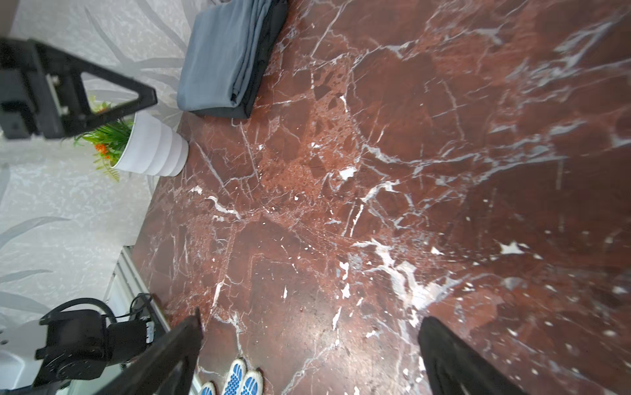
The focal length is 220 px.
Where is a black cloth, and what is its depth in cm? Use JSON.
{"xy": [277, 14], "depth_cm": 39.6}
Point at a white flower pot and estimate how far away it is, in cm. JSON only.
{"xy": [156, 148], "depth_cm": 45.9}
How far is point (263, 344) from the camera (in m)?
0.277
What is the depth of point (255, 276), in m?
0.312
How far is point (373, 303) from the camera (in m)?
0.214
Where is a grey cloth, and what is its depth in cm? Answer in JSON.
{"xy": [226, 28], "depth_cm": 43.5}
